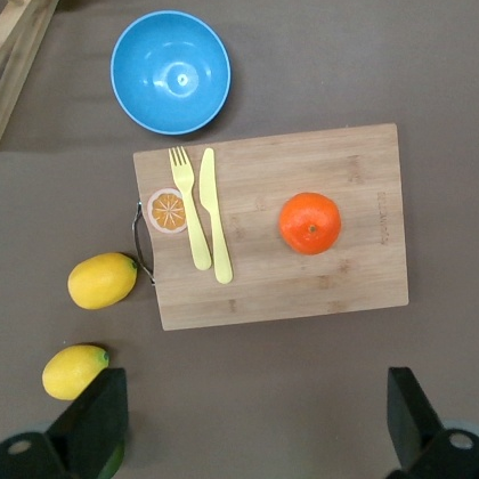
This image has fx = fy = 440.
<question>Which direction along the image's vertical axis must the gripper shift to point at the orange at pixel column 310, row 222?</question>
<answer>Up</answer>
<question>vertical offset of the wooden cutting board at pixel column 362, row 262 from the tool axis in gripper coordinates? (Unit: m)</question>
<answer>0.042m down</answer>
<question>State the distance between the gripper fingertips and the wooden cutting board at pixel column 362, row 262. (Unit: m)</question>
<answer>0.426m</answer>
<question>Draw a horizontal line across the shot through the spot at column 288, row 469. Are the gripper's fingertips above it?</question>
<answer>Yes</answer>
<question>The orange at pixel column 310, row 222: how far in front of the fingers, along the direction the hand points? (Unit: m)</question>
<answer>0.347m</answer>
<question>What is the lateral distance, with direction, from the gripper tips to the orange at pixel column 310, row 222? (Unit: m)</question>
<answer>0.037m right</answer>
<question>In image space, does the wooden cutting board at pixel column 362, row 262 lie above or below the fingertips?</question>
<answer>Above</answer>
